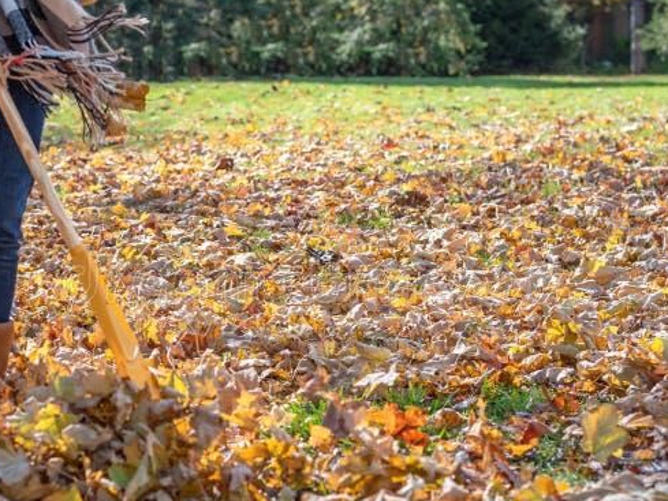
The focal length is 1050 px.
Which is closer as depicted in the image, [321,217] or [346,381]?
[346,381]

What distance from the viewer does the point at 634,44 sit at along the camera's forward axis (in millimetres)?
28517

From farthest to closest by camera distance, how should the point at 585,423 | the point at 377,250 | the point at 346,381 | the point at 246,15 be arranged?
1. the point at 246,15
2. the point at 377,250
3. the point at 346,381
4. the point at 585,423

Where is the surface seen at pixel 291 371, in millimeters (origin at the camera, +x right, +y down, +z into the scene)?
(-140, 401, 3454)

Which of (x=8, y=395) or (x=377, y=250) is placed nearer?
(x=8, y=395)

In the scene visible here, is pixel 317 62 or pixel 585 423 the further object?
pixel 317 62

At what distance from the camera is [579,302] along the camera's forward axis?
4008mm

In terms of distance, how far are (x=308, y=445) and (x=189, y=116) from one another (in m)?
9.66

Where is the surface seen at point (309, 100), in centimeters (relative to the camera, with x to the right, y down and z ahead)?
(-33, -200, 1400)

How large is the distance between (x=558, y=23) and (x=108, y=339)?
2824 centimetres

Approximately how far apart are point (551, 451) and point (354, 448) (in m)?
0.50

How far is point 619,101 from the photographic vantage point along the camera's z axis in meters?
12.5

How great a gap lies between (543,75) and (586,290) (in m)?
21.3

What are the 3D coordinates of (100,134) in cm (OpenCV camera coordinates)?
(-66, -33, 294)

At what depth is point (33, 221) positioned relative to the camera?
6.50 meters

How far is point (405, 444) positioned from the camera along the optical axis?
2776 mm

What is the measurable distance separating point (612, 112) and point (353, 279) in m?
6.87

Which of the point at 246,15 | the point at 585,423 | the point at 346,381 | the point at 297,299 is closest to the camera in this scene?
the point at 585,423

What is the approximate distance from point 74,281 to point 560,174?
11.3 feet

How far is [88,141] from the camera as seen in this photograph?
9.78ft

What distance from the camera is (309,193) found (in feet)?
22.2

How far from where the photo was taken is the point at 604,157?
7.24 m

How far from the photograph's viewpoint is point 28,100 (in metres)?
2.80
